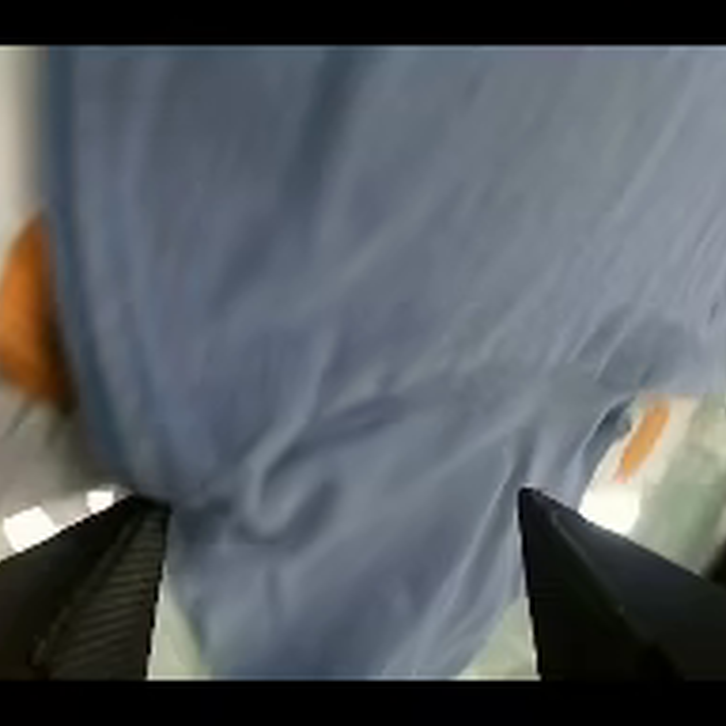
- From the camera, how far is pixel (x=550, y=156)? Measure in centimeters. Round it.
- 22 centimeters
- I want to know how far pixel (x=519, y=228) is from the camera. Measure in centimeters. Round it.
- 22 centimeters
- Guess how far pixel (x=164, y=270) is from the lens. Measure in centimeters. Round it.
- 15 centimeters
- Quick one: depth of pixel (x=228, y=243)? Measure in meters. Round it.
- 0.16 meters
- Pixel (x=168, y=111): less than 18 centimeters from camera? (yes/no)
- Yes
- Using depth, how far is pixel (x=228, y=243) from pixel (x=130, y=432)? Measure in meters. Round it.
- 0.04 meters
